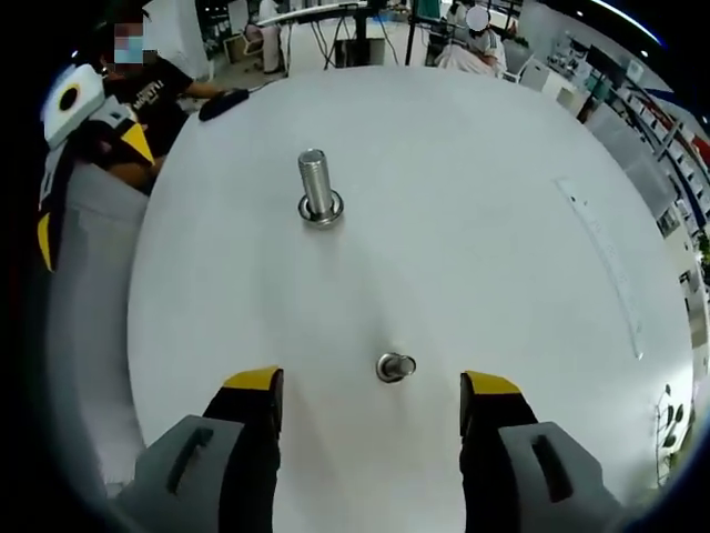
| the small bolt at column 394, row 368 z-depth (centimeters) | 13.6 |
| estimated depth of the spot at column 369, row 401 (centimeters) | 13.4 |
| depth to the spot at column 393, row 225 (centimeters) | 18.9 |
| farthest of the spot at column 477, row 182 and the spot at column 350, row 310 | spot at column 477, row 182 |
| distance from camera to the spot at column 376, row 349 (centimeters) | 14.9 |
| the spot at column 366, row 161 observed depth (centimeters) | 22.4 |
